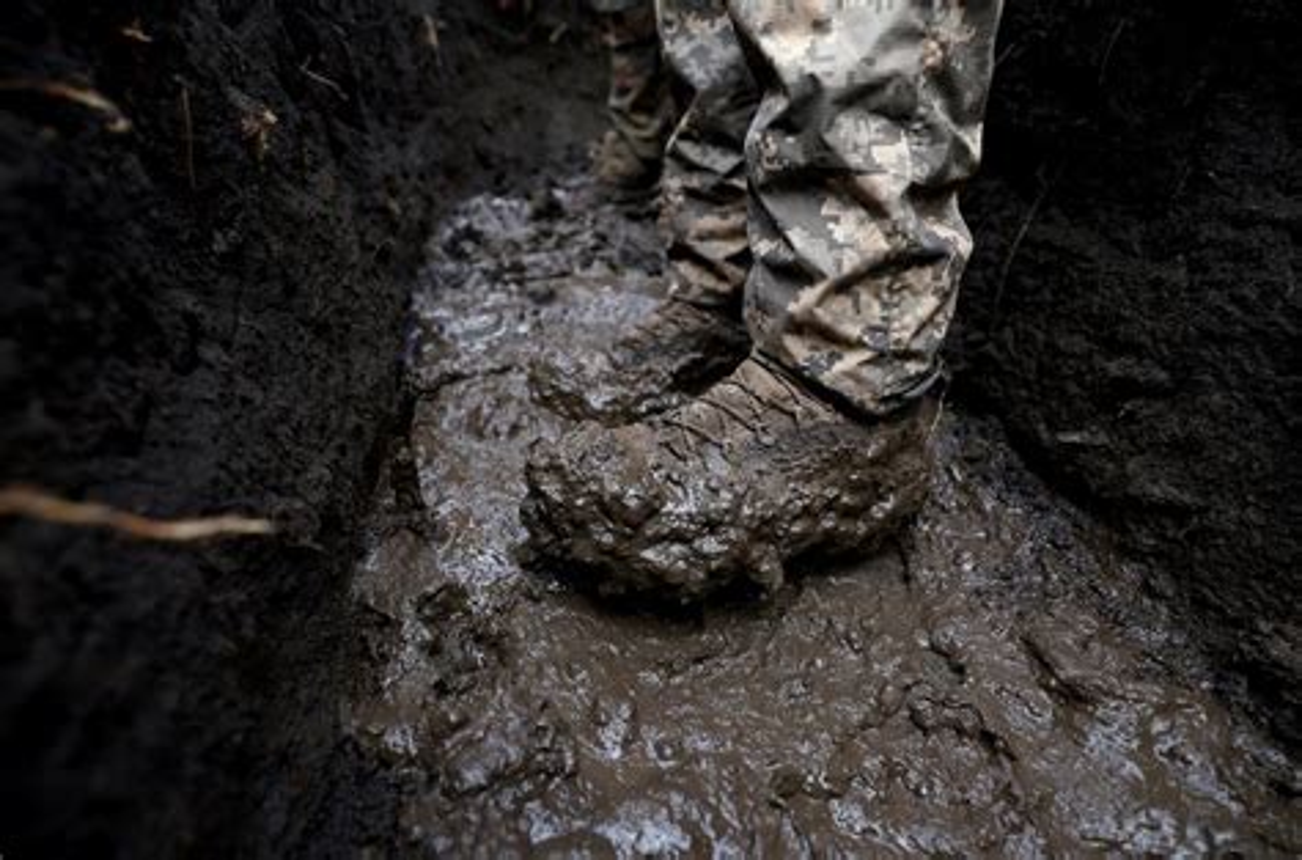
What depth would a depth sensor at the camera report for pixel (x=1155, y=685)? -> 0.685 m
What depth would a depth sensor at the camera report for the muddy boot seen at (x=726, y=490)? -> 0.685 m
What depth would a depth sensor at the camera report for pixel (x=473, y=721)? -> 0.645 m
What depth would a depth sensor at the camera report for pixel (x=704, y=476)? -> 0.689 m
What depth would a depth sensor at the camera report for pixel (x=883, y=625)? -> 0.725 m
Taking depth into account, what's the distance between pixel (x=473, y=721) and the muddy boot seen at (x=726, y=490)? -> 0.237 m
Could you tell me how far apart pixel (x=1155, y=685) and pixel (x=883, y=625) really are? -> 0.195 m
